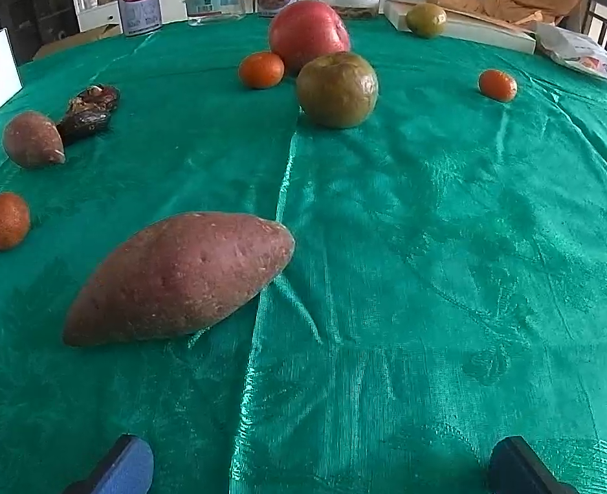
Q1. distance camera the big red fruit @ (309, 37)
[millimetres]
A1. Approximately 280 millimetres.

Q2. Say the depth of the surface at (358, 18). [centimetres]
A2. 52.3 centimetres, roughly.

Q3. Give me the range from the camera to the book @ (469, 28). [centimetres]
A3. It's roughly 46.5 centimetres from the lens.

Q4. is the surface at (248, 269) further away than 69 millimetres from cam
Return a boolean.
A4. True

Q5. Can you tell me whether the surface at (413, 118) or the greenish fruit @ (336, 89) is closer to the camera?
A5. It's the greenish fruit @ (336, 89).

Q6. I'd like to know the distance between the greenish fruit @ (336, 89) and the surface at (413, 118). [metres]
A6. ~0.071 metres

